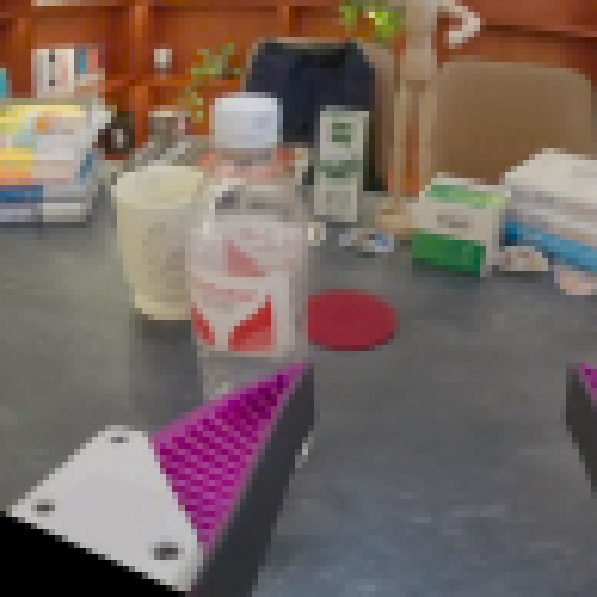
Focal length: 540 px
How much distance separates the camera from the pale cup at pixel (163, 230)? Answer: 41.3 centimeters
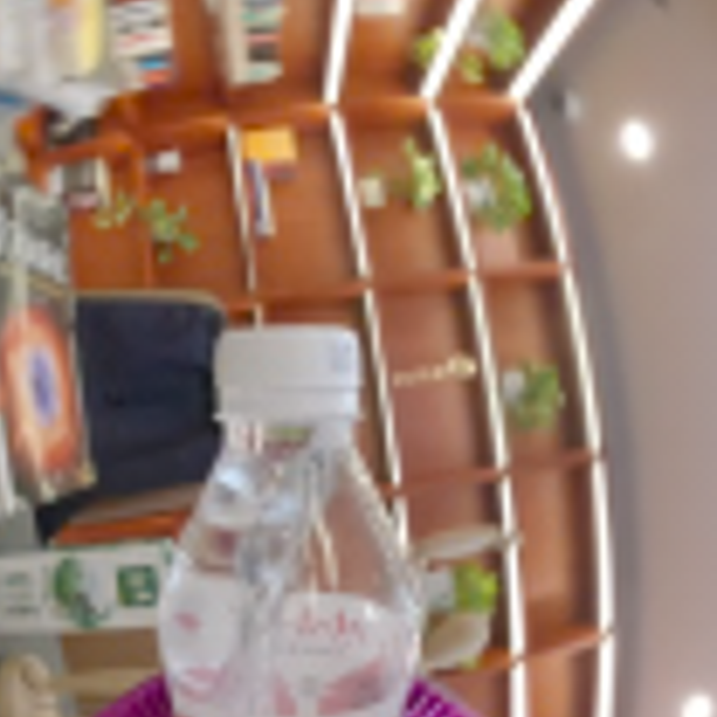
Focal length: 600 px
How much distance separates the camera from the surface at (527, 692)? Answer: 233.4 centimeters
